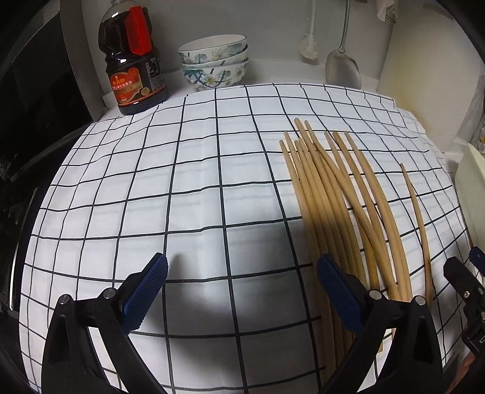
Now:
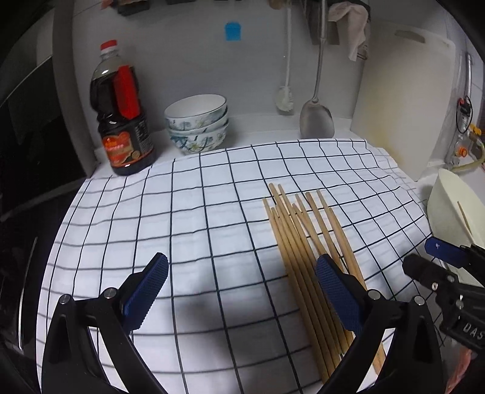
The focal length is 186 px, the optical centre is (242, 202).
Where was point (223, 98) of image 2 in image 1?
[243, 36]
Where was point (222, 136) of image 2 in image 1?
[241, 72]
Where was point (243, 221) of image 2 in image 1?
[261, 151]
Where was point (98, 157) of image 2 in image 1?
[106, 103]
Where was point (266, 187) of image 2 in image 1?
[289, 122]
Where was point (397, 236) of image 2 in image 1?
[428, 198]
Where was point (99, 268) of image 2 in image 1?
[90, 205]
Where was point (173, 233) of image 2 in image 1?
[178, 162]
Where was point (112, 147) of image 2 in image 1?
[120, 85]
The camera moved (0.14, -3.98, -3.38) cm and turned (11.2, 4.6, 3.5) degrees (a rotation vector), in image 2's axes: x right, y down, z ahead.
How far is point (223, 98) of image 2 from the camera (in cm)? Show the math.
In image 1: (243, 36)
Lens distortion: too large to triangulate
Depth by eye ≈ 30.1 cm
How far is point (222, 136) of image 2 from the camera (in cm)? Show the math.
In image 1: (241, 72)
Lens distortion: too large to triangulate
Depth by eye ≈ 32.2 cm
